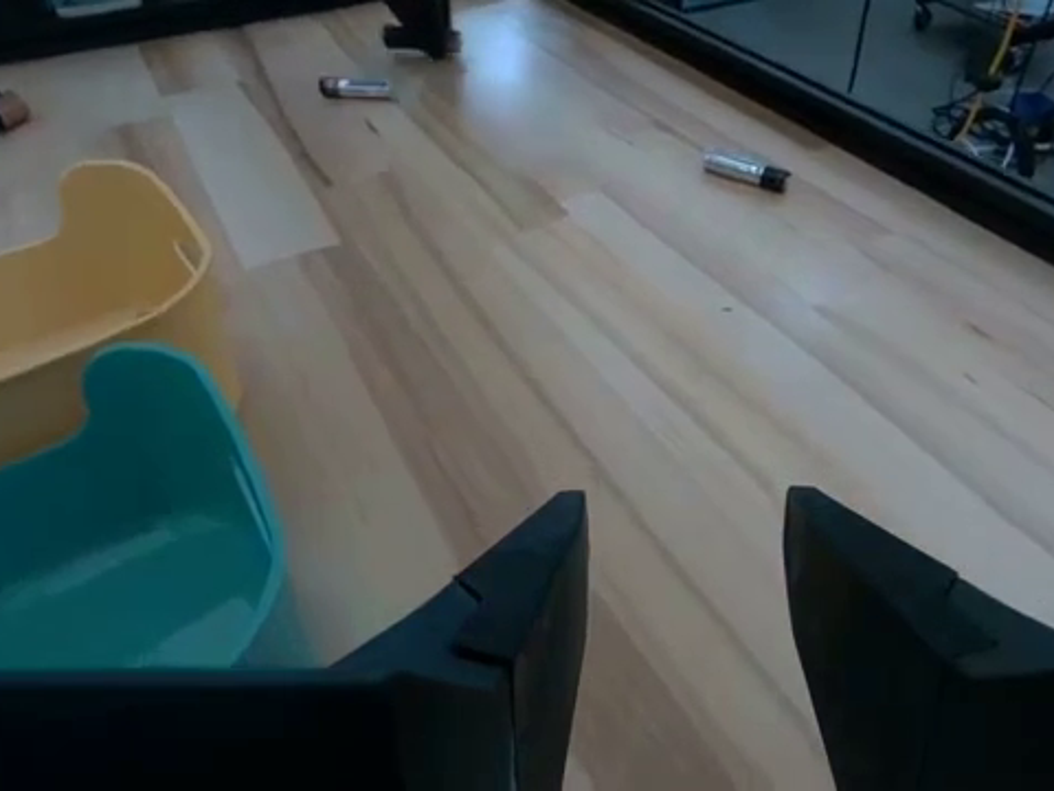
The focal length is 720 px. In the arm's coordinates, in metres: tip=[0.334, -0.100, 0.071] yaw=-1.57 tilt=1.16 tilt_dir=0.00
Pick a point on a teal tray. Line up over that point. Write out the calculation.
Teal tray: at (88, 561)
Where the gripper would land: (654, 736)
Gap right in the picture ≈ -0.151 m
Gap up in the picture ≈ 0.041 m
Picture right, in the arm's axes = (cos(yaw), sin(yaw)) = (cos(-1.57), sin(-1.57)) = (0.001, -1.000)
Picture up, in the arm's axes = (-sin(yaw), cos(yaw)) = (1.000, 0.001)
Move = gap right * picture right + gap up * picture up = -0.151 * (0.001, -1.000) + 0.041 * (1.000, 0.001) = (0.041, 0.151) m
Goal = tip + move = (0.334, -0.100) + (0.041, 0.151) = (0.375, 0.051) m
Length of the move = sqrt(0.041^2 + 0.151^2) = 0.156 m
Lined up to begin with (within 0.02 m)? 0.156 >= 0.02, so no
